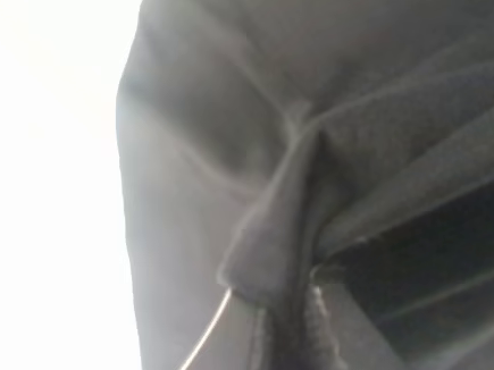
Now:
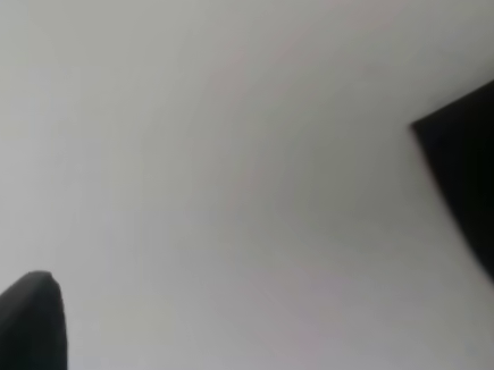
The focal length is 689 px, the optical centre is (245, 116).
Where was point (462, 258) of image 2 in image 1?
out of view
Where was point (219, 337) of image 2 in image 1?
out of view
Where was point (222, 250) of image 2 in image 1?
out of view
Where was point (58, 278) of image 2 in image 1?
out of view
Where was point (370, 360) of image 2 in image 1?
out of view
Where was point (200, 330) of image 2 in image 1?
out of view
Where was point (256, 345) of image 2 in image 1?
out of view
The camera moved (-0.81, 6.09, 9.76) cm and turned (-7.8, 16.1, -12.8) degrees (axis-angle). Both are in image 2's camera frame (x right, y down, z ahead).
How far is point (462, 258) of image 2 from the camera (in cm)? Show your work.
In image 1: out of view, so can't triangulate
Depth ~ 20.7 cm
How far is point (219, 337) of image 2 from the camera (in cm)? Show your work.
In image 1: out of view, so can't triangulate
Depth ~ 20.1 cm
